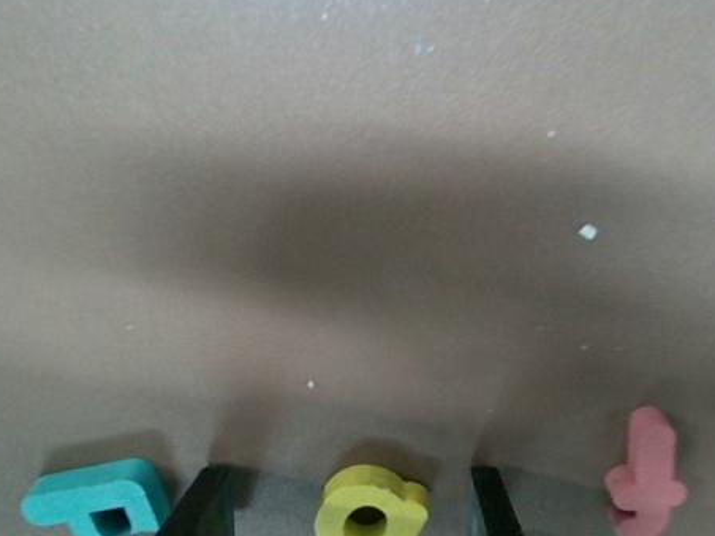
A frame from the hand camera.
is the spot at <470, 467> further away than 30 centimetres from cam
No.

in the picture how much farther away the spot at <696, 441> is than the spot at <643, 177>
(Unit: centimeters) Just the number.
2.0

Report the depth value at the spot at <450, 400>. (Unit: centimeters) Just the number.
14.8

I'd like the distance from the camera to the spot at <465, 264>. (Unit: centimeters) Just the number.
13.7

